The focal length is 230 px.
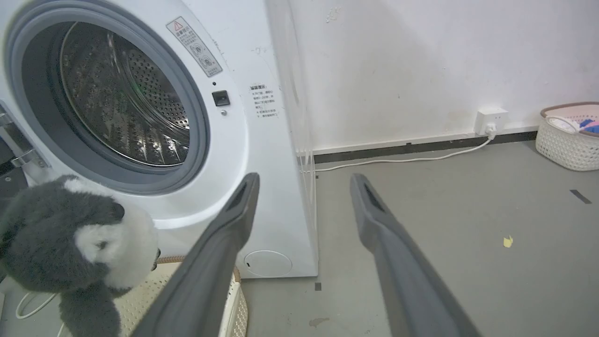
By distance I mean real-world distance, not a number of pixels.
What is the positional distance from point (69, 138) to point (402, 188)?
905 millimetres

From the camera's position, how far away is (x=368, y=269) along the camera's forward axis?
1.920 ft

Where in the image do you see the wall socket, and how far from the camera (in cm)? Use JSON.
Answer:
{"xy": [490, 120], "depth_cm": 83.2}

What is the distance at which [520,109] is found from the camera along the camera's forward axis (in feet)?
2.732

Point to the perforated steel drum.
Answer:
(126, 98)

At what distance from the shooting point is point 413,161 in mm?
907

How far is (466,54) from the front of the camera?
0.743 meters

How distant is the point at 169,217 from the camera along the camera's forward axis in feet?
1.613

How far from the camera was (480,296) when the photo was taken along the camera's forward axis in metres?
0.486

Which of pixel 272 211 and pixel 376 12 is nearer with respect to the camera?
pixel 272 211

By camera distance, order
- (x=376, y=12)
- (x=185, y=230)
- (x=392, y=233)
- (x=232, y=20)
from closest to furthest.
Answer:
1. (x=392, y=233)
2. (x=232, y=20)
3. (x=185, y=230)
4. (x=376, y=12)

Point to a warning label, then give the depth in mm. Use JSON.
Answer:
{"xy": [194, 47], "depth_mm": 305}

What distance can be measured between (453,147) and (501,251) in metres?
0.472

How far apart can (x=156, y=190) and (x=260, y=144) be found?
263 millimetres

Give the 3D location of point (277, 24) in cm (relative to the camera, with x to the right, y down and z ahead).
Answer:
(-2.7, -19.4, 30.8)

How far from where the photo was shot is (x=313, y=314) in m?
0.517

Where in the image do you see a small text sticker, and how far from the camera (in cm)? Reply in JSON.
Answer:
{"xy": [263, 100], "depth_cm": 32.0}

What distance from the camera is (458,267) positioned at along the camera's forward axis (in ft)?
1.791

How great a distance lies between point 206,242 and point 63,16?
42.6 centimetres

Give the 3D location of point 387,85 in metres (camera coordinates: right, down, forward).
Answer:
(0.322, -0.289, 0.813)

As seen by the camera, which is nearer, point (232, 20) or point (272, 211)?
point (232, 20)
